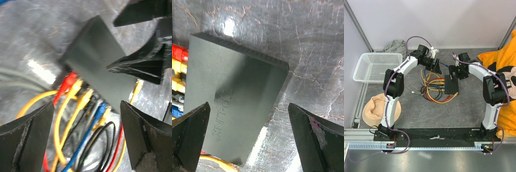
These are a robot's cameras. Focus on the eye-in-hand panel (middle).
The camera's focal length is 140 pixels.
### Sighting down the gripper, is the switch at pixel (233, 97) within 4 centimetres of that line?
yes

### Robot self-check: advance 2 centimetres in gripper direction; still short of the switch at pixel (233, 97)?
no

